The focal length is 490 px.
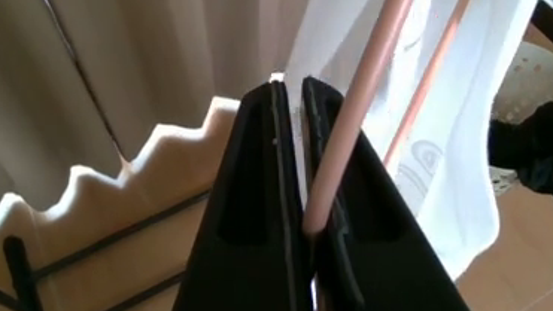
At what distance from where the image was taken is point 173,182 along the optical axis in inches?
49.25

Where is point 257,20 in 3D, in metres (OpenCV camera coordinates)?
(-0.042, -0.295, 1.032)

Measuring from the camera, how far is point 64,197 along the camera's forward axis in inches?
47.90

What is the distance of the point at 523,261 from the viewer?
1191mm

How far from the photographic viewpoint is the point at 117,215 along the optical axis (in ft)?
3.945

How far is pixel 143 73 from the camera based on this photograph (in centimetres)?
102.5

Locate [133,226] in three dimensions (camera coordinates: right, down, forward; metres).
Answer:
(-0.349, 0.173, 1.183)

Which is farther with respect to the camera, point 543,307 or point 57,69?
point 543,307

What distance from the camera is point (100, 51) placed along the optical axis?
2.904 ft

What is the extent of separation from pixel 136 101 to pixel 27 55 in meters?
0.293

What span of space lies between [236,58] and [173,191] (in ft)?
1.245

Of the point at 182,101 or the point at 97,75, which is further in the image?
the point at 182,101

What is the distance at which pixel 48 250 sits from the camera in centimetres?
115.2

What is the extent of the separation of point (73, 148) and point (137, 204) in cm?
21.5

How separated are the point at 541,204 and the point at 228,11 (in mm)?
925

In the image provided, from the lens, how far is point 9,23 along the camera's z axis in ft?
2.454

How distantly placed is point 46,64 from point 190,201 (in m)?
0.511

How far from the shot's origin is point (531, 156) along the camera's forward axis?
3.178 ft

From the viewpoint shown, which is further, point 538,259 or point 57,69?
point 538,259

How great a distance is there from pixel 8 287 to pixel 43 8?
2.271 feet

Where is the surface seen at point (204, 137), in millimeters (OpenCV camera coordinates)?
(-195, -50, 1317)
